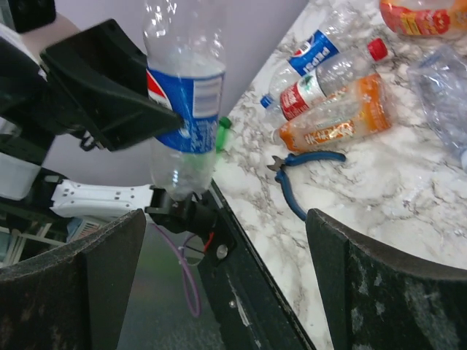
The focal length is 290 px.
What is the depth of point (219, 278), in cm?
53.8
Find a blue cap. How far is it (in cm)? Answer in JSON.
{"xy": [266, 100], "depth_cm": 58.6}
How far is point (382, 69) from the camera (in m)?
0.452
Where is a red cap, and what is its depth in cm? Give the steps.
Pixel: (376, 47)
Edges: (373, 40), (382, 58)
Span in pixels = sqrt((382 - 373)**2 + (58 - 40)**2) = 20 px
True span ~ 3.1 cm
Distance from the camera = focal length * true span / span in pixels = 290 * 3.1 / 20 = 45.0 cm
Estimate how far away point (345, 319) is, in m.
0.096
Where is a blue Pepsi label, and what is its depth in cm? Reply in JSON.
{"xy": [193, 98], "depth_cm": 23.0}
